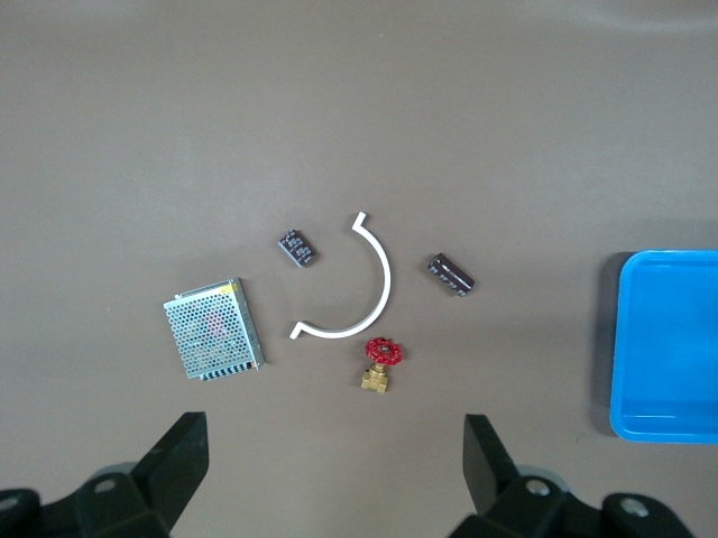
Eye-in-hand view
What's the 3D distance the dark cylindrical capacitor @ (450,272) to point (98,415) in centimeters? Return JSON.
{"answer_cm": 56.4}
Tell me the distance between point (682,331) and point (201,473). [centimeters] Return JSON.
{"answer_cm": 67.9}
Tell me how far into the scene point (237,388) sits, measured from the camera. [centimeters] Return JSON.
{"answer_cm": 63.9}
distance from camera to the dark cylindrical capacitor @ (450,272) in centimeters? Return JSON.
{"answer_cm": 58.5}
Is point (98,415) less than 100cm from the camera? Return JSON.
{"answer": true}
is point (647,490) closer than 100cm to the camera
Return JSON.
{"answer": true}
